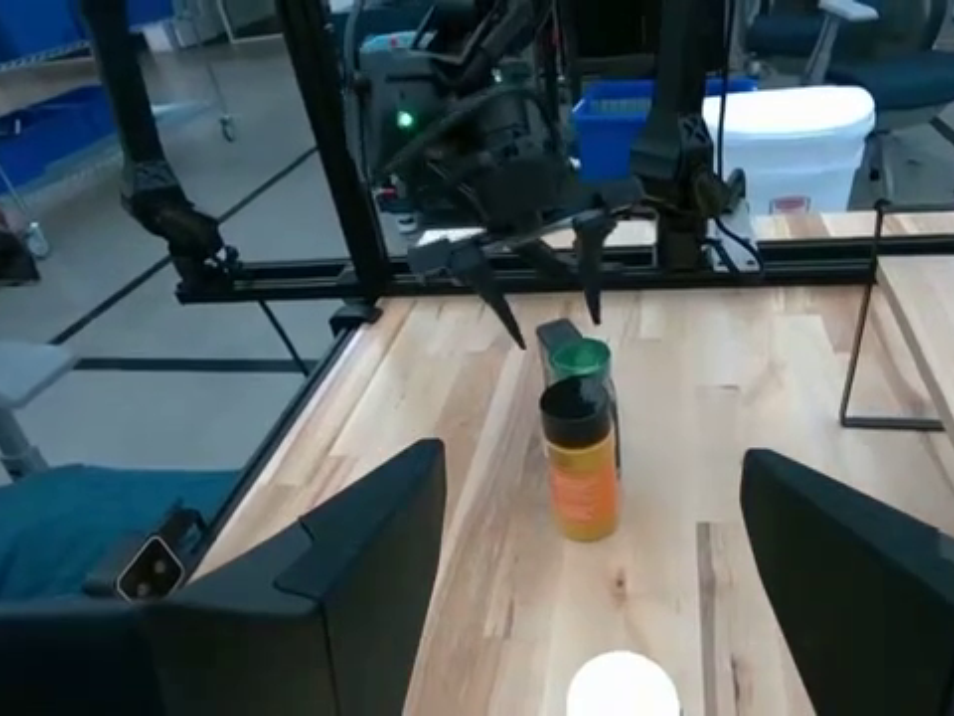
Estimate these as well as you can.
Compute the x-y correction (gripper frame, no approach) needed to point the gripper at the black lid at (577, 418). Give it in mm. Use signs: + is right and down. [13, 114]
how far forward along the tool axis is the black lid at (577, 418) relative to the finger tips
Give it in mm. 260
